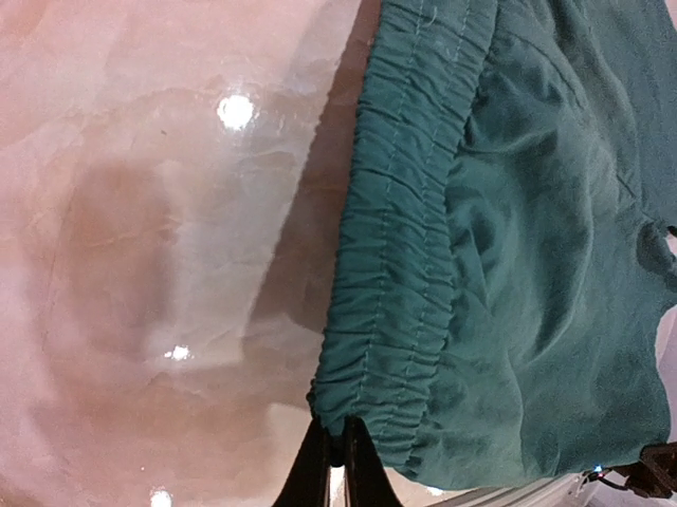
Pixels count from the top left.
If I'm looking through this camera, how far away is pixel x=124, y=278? About 11.1 cm
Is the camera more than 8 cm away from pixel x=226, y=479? Yep
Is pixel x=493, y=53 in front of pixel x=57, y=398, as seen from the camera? Nope
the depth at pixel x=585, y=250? About 18.2 cm
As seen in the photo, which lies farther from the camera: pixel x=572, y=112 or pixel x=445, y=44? Pixel x=572, y=112
